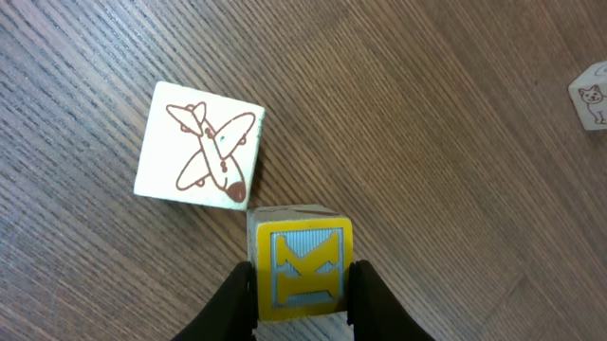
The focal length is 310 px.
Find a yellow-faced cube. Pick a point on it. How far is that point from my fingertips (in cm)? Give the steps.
Where the fingertips would meet: at (301, 279), depth ≈ 9.5 cm
Yellow-faced cube: at (300, 233), depth ≈ 8.8 cm
Forward = object depth - fingertip depth = 8.8 - 9.5 = -0.7 cm
Right of the fingertips ≈ 0.0 cm
Down from the fingertips ≈ -1.6 cm
Straight-line distance = √(forward² + right² + down²) = √((-0.7)² + 0.0² + (-1.6)²) = 1.7 cm
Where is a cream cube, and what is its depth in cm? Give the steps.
Location: (203, 128)
Edges: (144, 137), (255, 159)
Span in pixels = √((255 - 144)² + (159 - 137)²) = 113 px
Physical span ≈ 2.9 cm
Depth = focal length · physical span / span in pixels = 310 · 2.9 / 113 = 8.0 cm
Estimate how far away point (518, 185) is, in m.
0.164
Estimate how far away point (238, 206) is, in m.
0.086
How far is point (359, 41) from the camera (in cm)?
13.3
